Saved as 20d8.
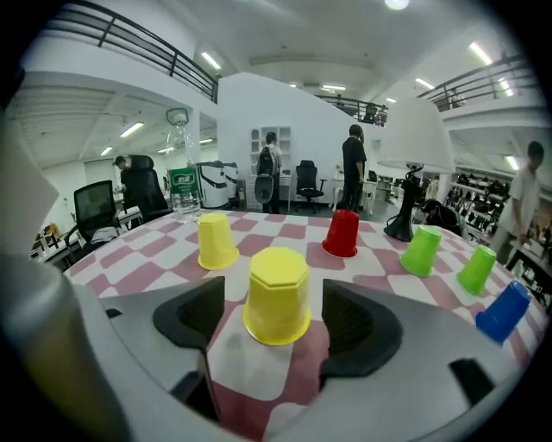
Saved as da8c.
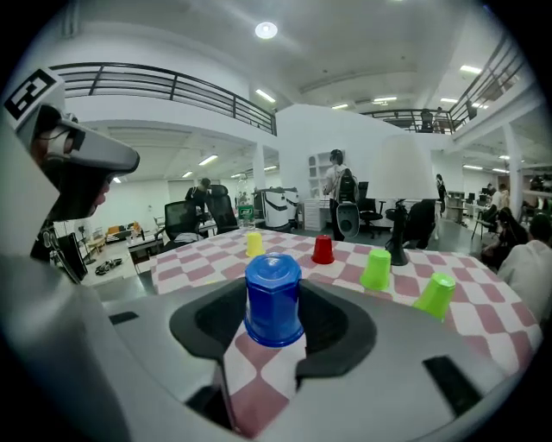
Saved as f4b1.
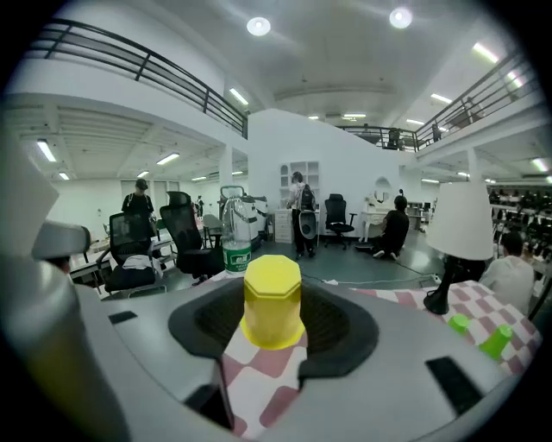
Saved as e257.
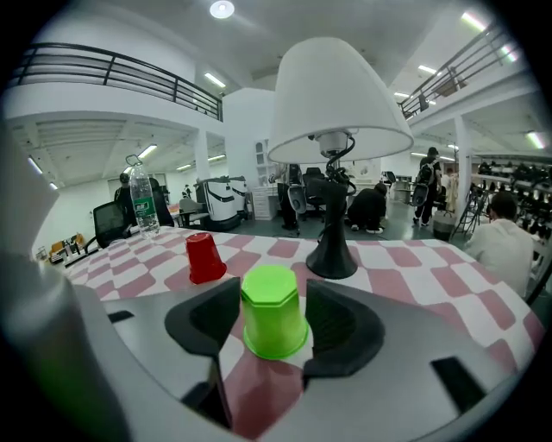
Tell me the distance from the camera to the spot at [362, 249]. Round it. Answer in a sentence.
From the lens, the spot at [362, 249] is about 0.3 m away.

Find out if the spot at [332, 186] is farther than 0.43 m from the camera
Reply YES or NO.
NO

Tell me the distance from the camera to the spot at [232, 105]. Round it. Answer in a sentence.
From the viewpoint of this photo, the spot at [232, 105] is 2.9 m away.

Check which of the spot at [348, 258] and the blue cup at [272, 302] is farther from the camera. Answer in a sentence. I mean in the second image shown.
Out of the spot at [348, 258] and the blue cup at [272, 302], the one further from the camera is the spot at [348, 258].

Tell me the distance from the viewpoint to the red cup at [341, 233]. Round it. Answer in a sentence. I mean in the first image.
Along the camera's viewing axis, the red cup at [341, 233] is 0.2 m out.

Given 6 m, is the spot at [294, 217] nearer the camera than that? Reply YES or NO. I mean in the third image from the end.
YES

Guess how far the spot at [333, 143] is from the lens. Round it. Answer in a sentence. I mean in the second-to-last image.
Relative to the camera, the spot at [333, 143] sits at a depth of 2.7 m.

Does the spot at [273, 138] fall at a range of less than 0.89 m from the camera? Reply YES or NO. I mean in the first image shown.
NO

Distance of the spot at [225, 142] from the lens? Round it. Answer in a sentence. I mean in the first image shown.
The spot at [225, 142] is at a depth of 3.0 m.

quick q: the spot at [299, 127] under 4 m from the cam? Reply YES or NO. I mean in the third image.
YES

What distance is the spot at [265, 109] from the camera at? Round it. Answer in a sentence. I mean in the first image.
Looking through the camera, the spot at [265, 109] is about 2.6 m away.

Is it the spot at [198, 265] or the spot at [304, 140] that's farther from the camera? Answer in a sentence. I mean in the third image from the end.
Seen from the camera, of the spot at [198, 265] and the spot at [304, 140] the further one is the spot at [304, 140].

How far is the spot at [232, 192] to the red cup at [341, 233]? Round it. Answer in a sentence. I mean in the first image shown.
The actual distance between the spot at [232, 192] and the red cup at [341, 233] is close to 2.9 m.

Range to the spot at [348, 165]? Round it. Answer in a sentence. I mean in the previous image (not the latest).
The spot at [348, 165] lies at roughly 2.7 m from the camera.

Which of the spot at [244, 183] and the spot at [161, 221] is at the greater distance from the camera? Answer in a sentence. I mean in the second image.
For the spot at [244, 183] versus the spot at [161, 221], the deeper object is the spot at [161, 221].

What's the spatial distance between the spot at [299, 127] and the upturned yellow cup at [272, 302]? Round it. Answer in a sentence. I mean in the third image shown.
The direct distance between the spot at [299, 127] and the upturned yellow cup at [272, 302] works out to 3.7 m.

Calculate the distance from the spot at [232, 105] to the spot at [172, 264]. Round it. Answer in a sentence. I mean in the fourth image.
Measured point to point, the spot at [232, 105] and the spot at [172, 264] are 4.3 m apart.

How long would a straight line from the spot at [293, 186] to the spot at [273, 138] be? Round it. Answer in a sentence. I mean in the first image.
Taking depth into account, the spot at [293, 186] and the spot at [273, 138] are 1.4 m apart.

